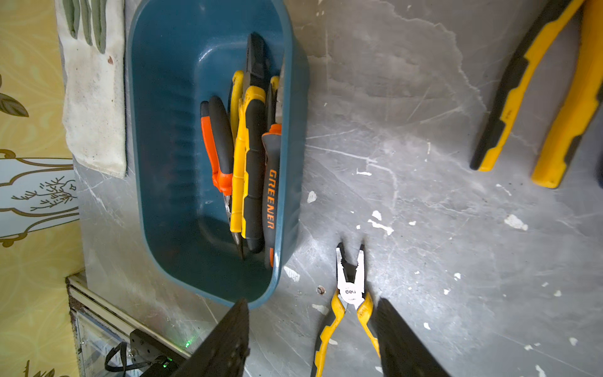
Would panning the wrist camera slightly right bring the yellow-and-black pliers at (528,54) nearer the image centre? -> yes
Hooking the dark teal storage box at (187,42) and towing it rightward across the picture would take it which way, toward the centre or away from the centre? -> toward the centre
Suppose the yellow-and-black pliers at (528,54) were carried across to the other side of the gripper. Would the gripper then be to the left of it, as the camera sees it? -> no
After the wrist spins the camera 180 degrees about its viewing axis, where does the dark teal storage box at (187,42) appear, left or right? -> right
